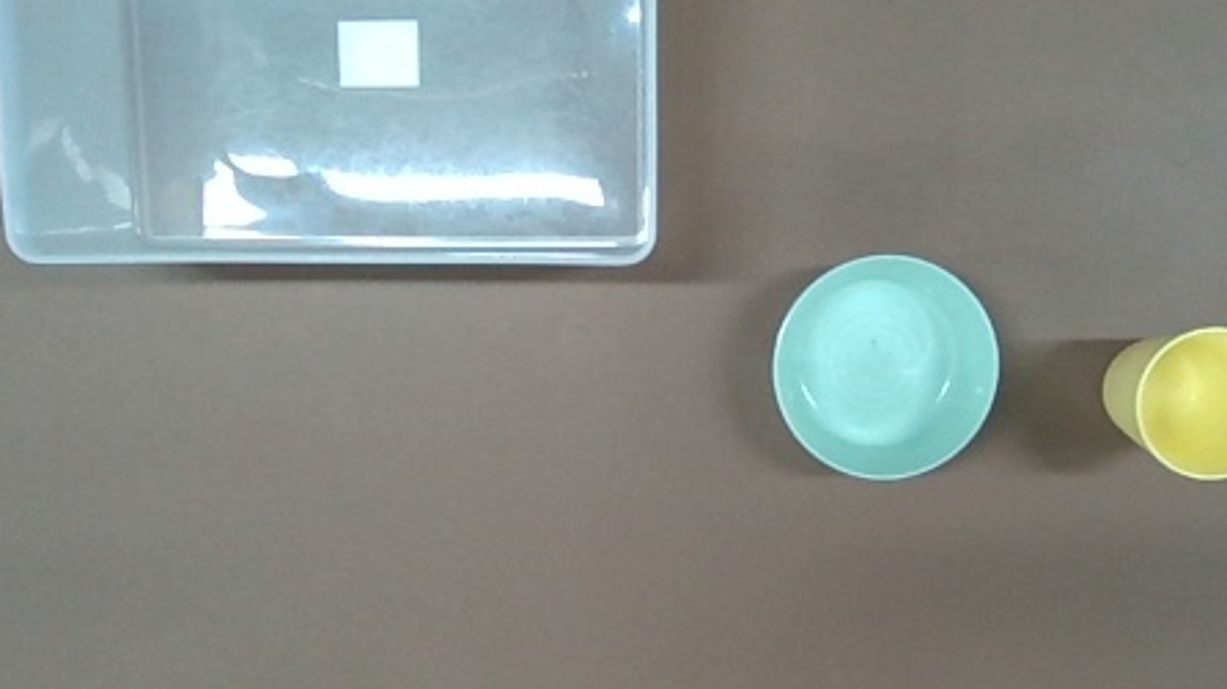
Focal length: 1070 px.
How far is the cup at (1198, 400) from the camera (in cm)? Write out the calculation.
Real size ≈ 7.9 cm
Endpoints: (1198, 330), (1198, 479)
Size in pixels = 479 − 330 = 149 px
Distance from the camera = focal length × real size ÷ size in pixels = 1070 × 7.9 ÷ 149 = 56.7 cm
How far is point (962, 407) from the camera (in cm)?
59.1
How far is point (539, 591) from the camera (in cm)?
62.9
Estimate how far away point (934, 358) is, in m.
0.603
